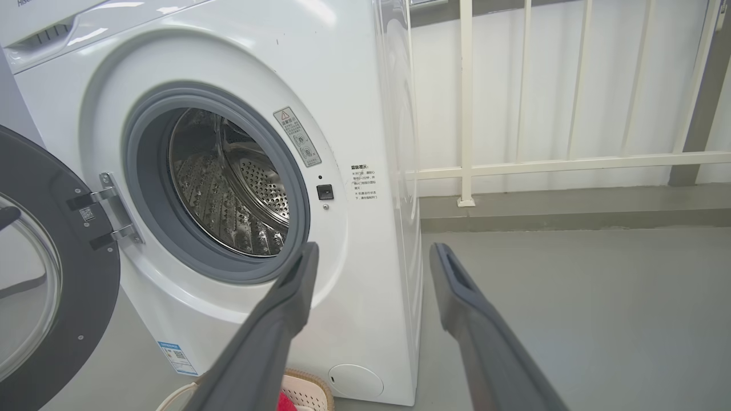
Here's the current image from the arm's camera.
The surface at (674,170) appears at a camera distance of 98 centimetres.
The surface at (553,354) appears at a camera distance of 56 centimetres.
The surface at (271,272) appears at a camera distance of 44 centimetres.
The surface at (641,187) appears at a camera distance of 102 centimetres.
The surface at (437,225) appears at a camera distance of 100 centimetres.
The surface at (102,393) appears at a camera distance of 62 centimetres.
The camera sees the surface at (565,236) at a depth of 94 centimetres.
